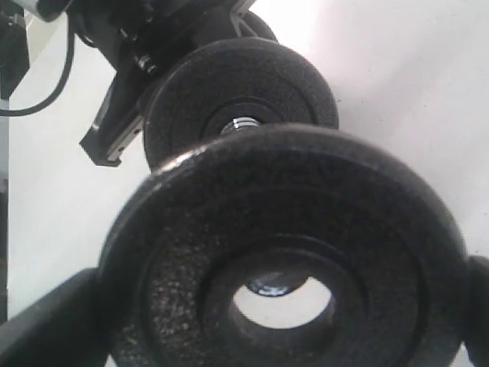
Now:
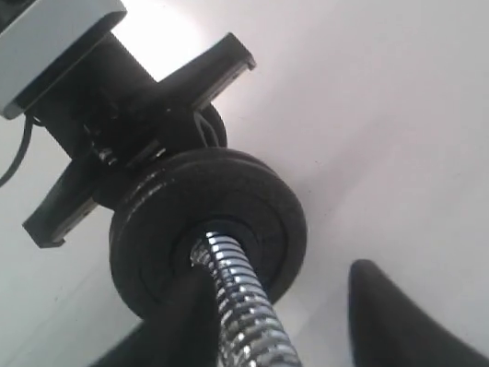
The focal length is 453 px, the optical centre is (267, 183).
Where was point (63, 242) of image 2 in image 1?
[119, 161]
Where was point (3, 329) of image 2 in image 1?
[82, 258]
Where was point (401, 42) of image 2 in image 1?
out of view
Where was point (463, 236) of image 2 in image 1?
out of view
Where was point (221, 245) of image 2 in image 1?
[242, 124]
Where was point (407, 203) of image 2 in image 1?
[469, 108]
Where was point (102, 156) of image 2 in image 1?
[141, 63]
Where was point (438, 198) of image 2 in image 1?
out of view
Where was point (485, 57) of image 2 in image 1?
out of view
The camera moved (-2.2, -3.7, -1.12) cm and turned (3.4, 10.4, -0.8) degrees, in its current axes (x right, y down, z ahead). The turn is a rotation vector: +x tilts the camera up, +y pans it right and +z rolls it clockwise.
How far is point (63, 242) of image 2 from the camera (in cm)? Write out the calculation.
Match in image 1: (119, 161)
Lens distortion: small
Without the rotation = (119, 161) rotated by (-3.4, -10.4, 0.8) degrees = (22, 184)
Parallax in y = 184 - 242 = -58 px
Pixels from centre = 184 - 183 = 1 px
Depth = (focal length × move down - pixels from centre × move ahead) / parallax = (453 × (-3.7) - 1 × (-1.12)) / (-58) = (-1676.1 - (-1.12)) / (-58) = -1674.98 / (-58) = 28.9 cm
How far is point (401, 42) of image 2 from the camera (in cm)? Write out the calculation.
Match in image 1: out of view, so can't triangulate
Depth ≈ 35.1 cm
